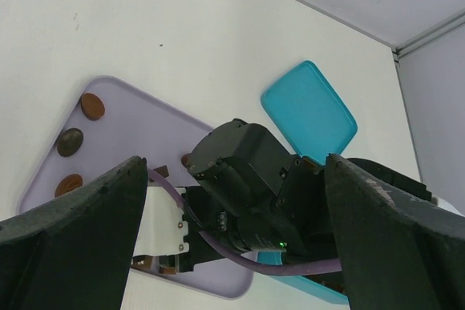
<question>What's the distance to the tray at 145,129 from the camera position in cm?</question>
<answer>47.5</answer>
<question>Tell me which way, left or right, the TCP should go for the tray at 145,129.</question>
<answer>left</answer>
